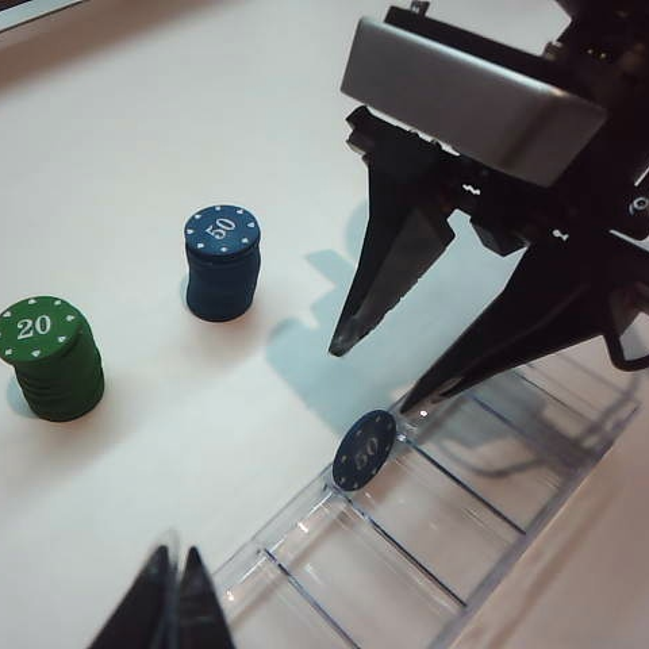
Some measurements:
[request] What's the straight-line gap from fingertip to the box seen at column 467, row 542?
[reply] 196 mm
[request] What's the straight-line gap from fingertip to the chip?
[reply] 174 mm
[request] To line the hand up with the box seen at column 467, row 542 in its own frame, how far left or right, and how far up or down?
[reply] right: 103 mm and down: 121 mm
